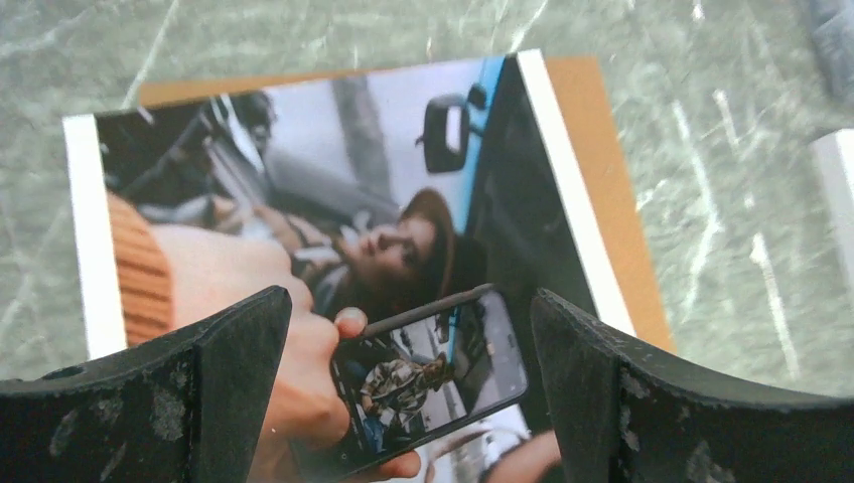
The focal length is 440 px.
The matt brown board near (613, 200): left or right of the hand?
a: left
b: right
b: right
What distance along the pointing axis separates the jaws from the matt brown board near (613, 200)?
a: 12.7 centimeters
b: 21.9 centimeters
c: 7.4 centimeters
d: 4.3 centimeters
a: 12.7 centimeters
